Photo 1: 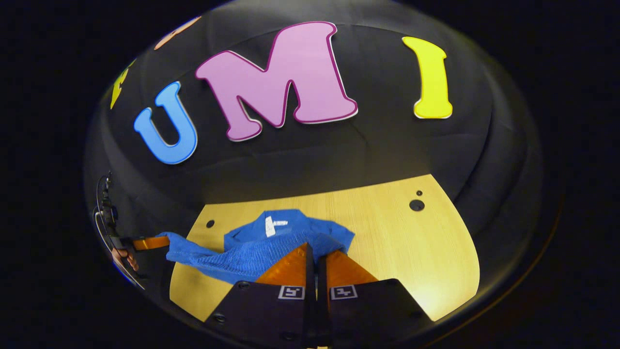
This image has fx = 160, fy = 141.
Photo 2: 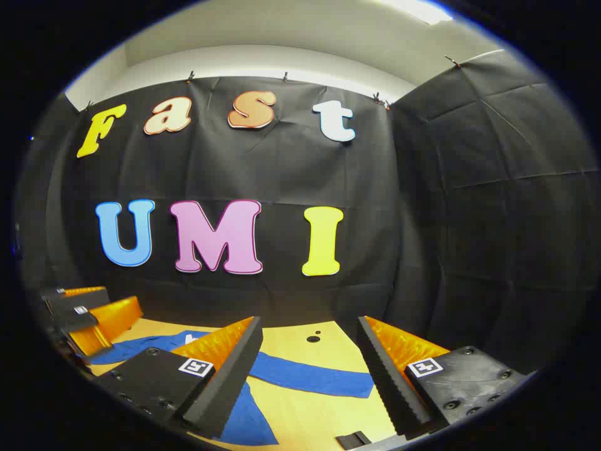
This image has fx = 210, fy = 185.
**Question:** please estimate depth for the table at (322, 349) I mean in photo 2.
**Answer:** That's 24.0 inches.

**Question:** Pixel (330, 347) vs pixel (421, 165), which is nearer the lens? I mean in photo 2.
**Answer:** Pixel (330, 347) is in front.

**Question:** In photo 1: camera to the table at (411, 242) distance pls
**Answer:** Approximately 13.0 inches.

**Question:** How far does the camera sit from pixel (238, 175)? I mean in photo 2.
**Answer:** Maybe 28.6 inches.

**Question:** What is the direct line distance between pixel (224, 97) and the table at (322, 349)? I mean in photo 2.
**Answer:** Approximately 50.8 inches.

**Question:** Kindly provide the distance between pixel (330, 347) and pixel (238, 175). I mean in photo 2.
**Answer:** Straight line: 32.6 inches.

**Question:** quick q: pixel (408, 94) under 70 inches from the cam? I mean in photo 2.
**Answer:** Yes

